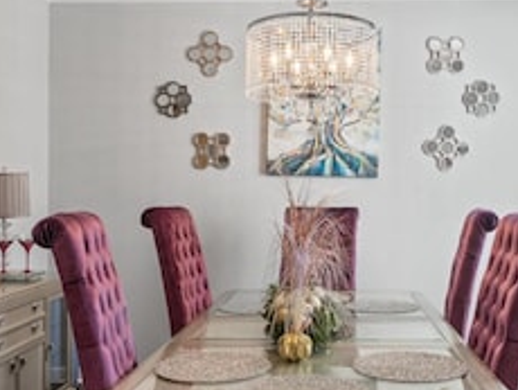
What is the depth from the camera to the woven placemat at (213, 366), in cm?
207.4
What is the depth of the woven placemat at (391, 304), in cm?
314.3
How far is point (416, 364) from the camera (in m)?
2.076
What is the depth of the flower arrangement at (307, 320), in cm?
233.9
